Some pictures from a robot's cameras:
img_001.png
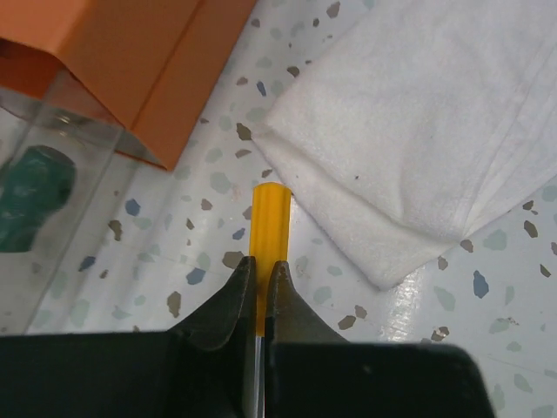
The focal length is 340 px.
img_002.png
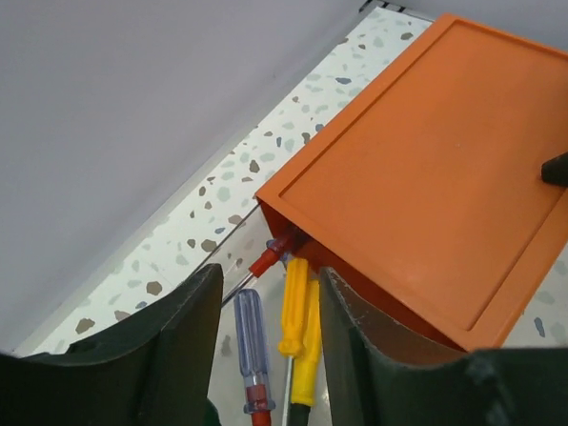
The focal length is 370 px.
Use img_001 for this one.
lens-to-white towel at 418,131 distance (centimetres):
26
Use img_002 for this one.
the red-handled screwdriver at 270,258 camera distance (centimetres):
28
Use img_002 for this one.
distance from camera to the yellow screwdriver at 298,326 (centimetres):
24
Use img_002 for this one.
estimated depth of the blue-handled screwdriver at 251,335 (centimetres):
26
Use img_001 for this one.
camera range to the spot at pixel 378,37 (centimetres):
29
